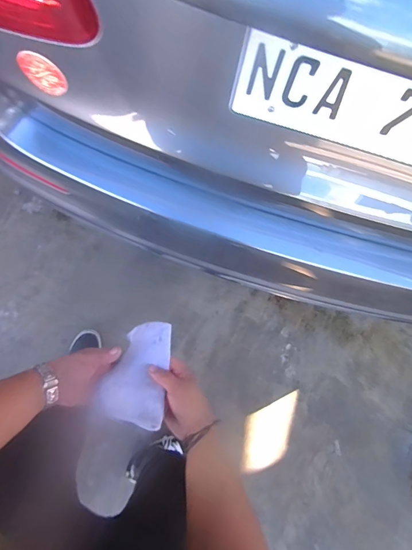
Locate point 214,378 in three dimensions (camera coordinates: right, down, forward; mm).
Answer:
(29, 332, 1222)

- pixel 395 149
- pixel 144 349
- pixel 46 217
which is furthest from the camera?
pixel 46 217

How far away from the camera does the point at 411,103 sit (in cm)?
46.3

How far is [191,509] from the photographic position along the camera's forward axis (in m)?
0.498

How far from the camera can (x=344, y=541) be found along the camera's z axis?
4.082ft

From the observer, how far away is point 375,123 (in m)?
0.497

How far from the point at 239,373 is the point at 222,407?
0.138m

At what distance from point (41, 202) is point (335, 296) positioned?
1096mm

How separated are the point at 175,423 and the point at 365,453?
3.394ft

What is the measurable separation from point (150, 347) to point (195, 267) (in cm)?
77.4

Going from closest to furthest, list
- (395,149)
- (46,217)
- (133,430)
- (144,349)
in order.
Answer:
(395,149) < (144,349) < (133,430) < (46,217)

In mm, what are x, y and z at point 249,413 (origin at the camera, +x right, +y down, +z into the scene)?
(146, 460, 1266)

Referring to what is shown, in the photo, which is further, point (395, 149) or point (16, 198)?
point (16, 198)

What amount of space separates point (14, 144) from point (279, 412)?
110.9cm

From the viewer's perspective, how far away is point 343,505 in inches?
50.05

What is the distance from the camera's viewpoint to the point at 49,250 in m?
1.345

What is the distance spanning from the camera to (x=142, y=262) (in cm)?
137.5

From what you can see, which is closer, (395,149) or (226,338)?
(395,149)

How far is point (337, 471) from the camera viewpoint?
129.2 cm

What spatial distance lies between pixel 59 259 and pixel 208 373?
2.157ft

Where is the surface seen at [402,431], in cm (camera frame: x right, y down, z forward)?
(68.7, 54.7, 132.7)

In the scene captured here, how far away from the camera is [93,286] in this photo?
1359mm
